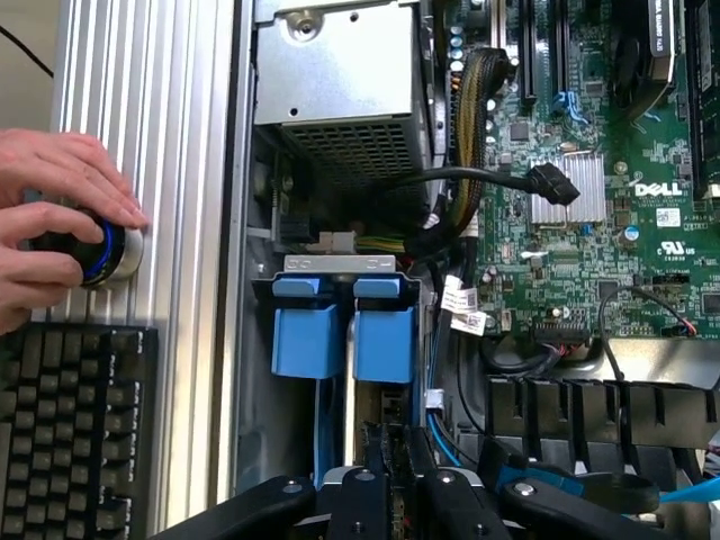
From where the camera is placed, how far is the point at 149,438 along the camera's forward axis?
34.6cm

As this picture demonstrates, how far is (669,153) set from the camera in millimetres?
277

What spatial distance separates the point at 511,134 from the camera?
0.297 metres

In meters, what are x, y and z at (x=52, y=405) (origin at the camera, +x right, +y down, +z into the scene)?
(-0.234, 0.099, 0.334)

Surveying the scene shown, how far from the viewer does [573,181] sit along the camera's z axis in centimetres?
27.9

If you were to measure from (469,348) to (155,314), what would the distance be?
9.93 inches

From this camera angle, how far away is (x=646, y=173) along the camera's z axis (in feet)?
0.915

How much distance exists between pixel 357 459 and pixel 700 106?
29.1 centimetres

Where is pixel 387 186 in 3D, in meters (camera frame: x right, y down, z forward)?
(0.015, -0.047, 0.233)

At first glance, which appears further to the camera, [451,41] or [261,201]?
[451,41]

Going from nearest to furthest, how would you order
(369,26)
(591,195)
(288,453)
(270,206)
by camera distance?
(369,26), (270,206), (288,453), (591,195)

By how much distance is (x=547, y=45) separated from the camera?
11.67 inches

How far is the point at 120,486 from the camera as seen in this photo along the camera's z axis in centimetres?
32.2

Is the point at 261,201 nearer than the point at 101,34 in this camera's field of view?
Yes

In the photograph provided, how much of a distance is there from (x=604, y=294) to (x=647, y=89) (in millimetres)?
119

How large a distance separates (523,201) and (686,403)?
148 millimetres

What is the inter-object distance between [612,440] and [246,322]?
173 millimetres

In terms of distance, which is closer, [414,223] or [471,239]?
[471,239]

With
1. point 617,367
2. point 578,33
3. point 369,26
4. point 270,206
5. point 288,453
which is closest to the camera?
point 369,26

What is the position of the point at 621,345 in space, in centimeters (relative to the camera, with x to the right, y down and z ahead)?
(17.0, 4.6, 28.5)

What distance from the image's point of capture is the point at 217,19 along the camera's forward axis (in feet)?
1.264

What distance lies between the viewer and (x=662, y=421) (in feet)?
0.651

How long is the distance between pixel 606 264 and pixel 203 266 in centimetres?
29.7
